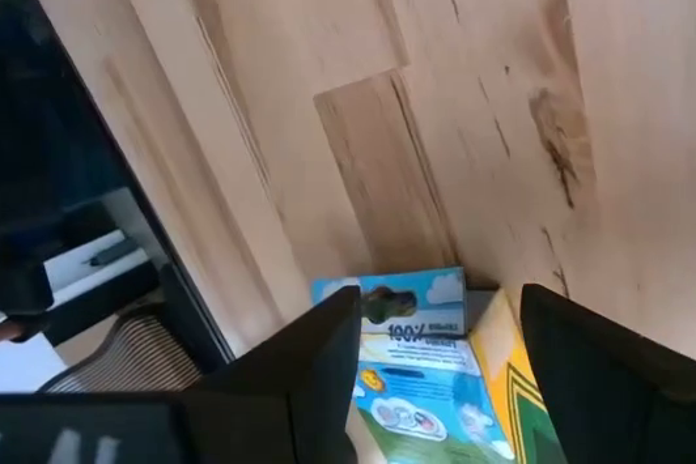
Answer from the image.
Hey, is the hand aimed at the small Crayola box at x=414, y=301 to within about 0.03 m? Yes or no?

yes

